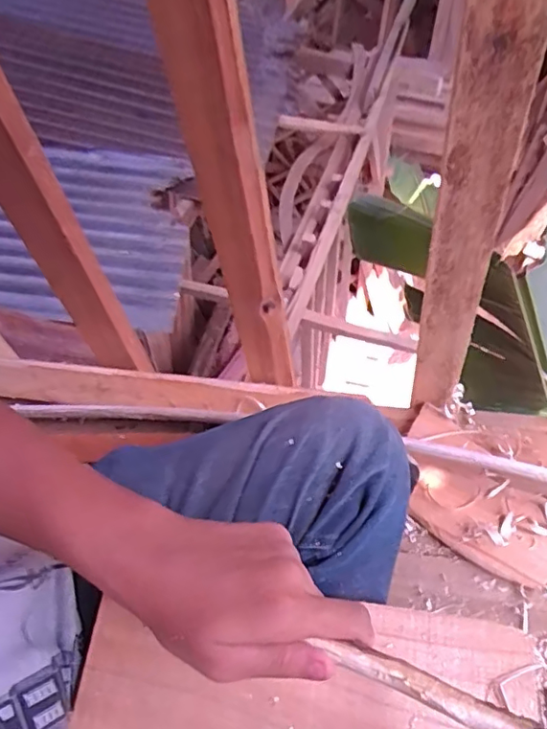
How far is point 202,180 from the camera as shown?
532mm

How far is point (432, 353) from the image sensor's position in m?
0.62

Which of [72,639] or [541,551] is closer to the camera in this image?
[72,639]

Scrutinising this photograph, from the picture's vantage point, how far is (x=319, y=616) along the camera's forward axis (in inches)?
10.65

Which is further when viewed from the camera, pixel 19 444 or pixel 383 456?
pixel 383 456

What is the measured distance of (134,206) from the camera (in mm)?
2356

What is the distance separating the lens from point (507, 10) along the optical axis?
1.186 feet

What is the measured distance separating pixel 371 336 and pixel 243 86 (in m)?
1.84

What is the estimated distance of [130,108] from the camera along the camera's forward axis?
2.71 metres

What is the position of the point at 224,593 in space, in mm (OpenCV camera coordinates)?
(-24, 117, 278)

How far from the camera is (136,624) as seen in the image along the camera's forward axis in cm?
38.8

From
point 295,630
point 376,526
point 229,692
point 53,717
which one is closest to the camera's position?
point 295,630

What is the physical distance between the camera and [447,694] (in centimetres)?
24.1

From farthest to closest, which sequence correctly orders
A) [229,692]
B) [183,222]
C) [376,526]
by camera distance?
1. [183,222]
2. [376,526]
3. [229,692]

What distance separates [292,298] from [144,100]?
3.995 ft

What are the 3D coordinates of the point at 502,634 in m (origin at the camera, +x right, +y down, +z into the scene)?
(0.178, 0.210, 0.399)

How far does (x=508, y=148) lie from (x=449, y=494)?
0.36 m

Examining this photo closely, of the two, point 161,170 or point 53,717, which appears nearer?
point 53,717

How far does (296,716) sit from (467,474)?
35.6cm

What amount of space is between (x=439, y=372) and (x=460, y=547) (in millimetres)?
199

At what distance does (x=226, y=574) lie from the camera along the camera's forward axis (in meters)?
0.29

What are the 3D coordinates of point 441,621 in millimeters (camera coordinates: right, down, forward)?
(128, 197, 401)

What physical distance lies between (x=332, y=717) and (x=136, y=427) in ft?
1.51
